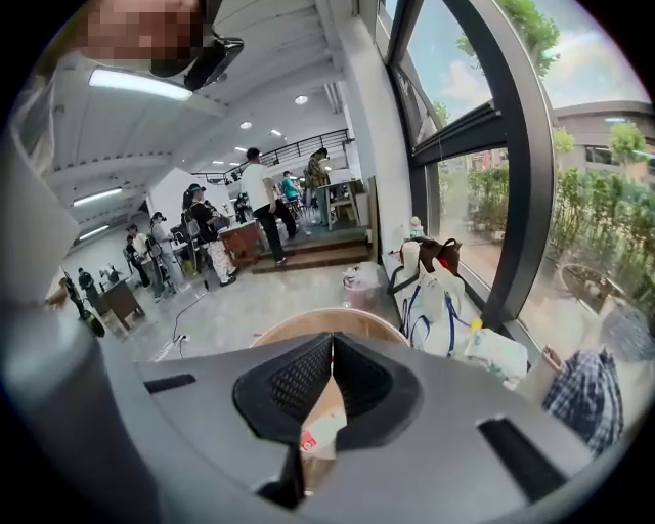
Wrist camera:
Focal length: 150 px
Q: What depth does the camera see the spot at (287,307) at?
Options: 1.43 meters | 3.08 meters | 0.67 meters
A: 1.43 meters
Q: From the spot at (287,307), how far is the spot at (323,195)?
Options: 2.26 meters | 3.37 meters | 1.02 meters | 1.52 meters
A: 2.26 meters
Q: Which of the spot at (312,291) and the spot at (376,273) is the camera farther from?
Options: the spot at (376,273) | the spot at (312,291)
A: the spot at (312,291)
Q: Where along the depth axis is the spot at (323,195), counting from the camera?
Options: 7.78 meters | 12.75 meters | 2.89 meters | 4.74 meters
A: 2.89 meters
Q: So how far is the spot at (312,291) from the spot at (274,339)?
Options: 1.02 meters | 1.67 meters | 0.62 meters | 0.38 meters
A: 1.02 meters
Q: Out of the spot at (274,339) and the spot at (313,298), which one is the farther away?
Options: the spot at (313,298) | the spot at (274,339)
A: the spot at (313,298)
Q: what is distance of the spot at (257,303) to the camera
Options: 3.24 meters | 1.58 meters
A: 1.58 meters
Q: how far apart the spot at (313,298) and the spot at (257,303)
Options: 3.54 meters | 1.15 meters | 2.02 meters | 0.66 meters
A: 0.66 meters
